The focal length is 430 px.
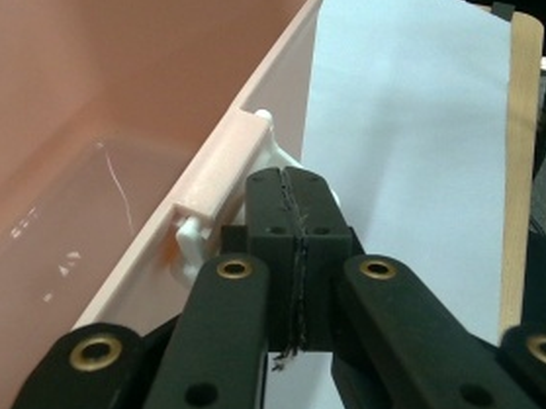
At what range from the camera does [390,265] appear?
0.08m

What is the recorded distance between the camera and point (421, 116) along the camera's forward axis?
0.30 meters

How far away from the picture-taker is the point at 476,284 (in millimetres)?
220

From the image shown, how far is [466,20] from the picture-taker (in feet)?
1.26

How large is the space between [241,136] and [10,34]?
185 mm

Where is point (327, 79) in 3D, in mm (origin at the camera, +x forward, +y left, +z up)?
(328, -41, 95)

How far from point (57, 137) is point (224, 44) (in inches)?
4.90

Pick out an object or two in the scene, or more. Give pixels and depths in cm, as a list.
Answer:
- latch [216, 177]: 8.3 cm

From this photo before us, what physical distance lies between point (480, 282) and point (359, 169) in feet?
0.31

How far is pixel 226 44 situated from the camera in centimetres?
20.9

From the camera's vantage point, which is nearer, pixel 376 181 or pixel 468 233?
pixel 468 233

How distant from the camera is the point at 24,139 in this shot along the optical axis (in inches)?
9.18

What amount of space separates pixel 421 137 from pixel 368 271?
9.16 inches

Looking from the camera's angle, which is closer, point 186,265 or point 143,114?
point 186,265

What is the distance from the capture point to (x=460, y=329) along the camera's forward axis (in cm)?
6.2

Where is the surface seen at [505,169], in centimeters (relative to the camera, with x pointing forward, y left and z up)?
(27.1, -14.5, 2.2)

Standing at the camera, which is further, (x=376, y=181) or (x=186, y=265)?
(x=376, y=181)

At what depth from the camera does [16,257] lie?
0.22m
